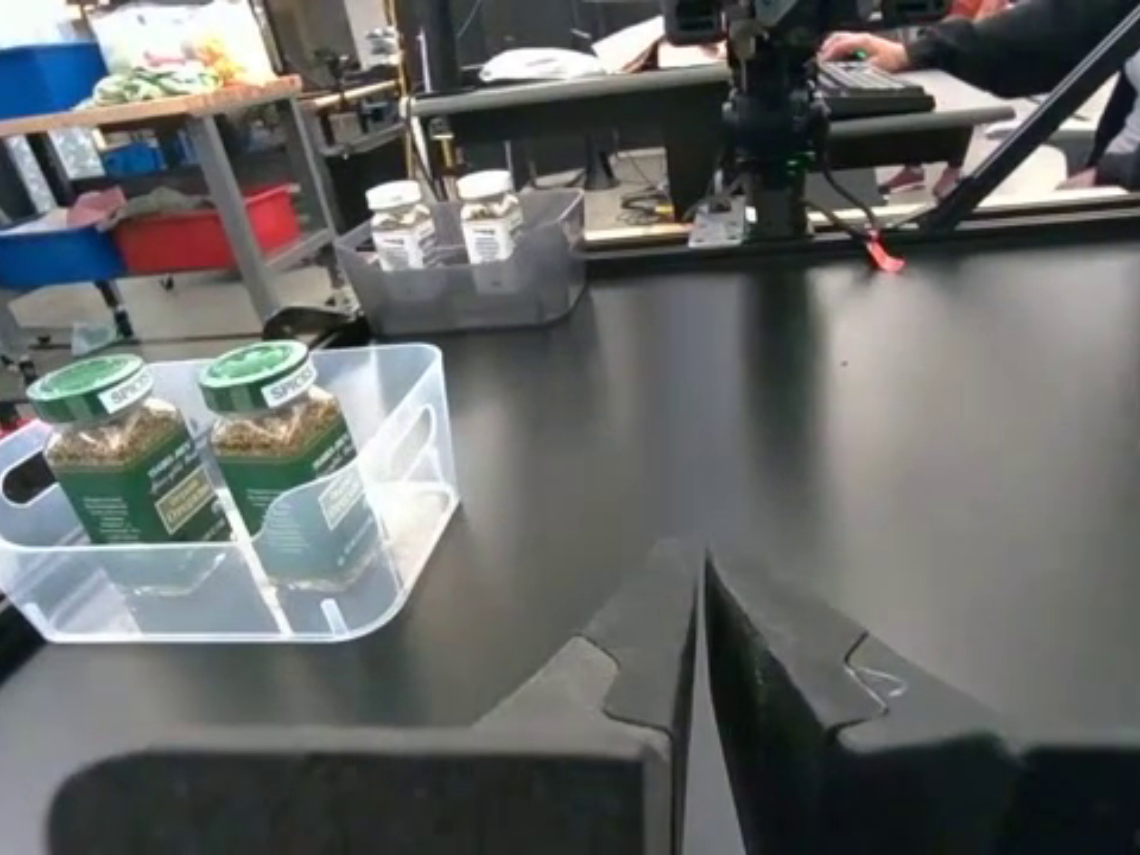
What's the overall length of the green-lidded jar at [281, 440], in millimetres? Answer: 108 millimetres
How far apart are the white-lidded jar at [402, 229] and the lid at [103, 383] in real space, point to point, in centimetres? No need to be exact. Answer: 38 centimetres
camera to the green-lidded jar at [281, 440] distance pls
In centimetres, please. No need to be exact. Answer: 31 centimetres
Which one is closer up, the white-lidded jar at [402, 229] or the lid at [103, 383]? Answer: The lid
